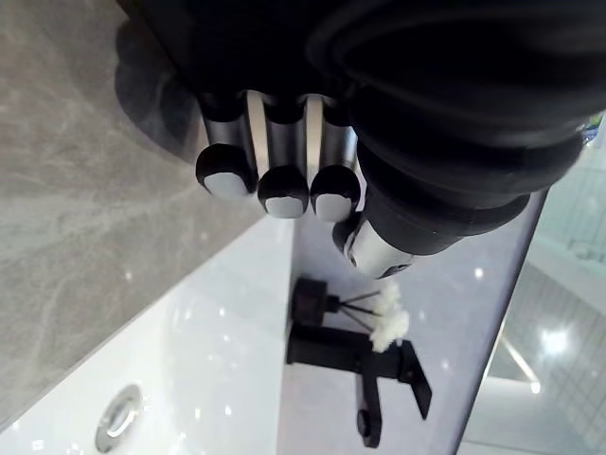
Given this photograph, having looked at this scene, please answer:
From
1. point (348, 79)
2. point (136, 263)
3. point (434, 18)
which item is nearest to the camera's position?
point (434, 18)

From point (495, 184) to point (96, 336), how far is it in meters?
0.107

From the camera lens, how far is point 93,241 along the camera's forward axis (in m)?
0.075

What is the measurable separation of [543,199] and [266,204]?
0.579 metres

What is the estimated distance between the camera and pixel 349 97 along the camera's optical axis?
7.5 centimetres

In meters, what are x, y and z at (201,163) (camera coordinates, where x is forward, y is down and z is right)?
(0.094, -0.024, -0.036)

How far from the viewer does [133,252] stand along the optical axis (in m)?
0.090

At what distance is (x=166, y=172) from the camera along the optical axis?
98 mm

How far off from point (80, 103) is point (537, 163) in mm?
98

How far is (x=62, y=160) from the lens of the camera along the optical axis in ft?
0.207

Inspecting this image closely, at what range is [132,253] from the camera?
0.089m

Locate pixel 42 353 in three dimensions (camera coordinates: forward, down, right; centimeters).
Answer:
(6.6, 2.7, -6.2)

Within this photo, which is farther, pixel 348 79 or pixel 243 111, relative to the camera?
pixel 243 111

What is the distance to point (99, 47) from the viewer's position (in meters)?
0.068

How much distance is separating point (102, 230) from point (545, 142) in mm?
104

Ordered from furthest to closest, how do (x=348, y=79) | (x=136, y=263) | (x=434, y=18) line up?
(x=136, y=263), (x=348, y=79), (x=434, y=18)

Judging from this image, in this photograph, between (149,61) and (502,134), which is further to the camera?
(149,61)

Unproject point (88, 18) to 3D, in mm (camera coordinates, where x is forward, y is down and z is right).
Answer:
(63, -49, -49)

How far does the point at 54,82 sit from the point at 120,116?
18 millimetres

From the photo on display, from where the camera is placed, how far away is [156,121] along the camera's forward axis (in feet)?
0.294

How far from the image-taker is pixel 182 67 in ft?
0.254

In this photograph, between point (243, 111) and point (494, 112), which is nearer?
point (494, 112)
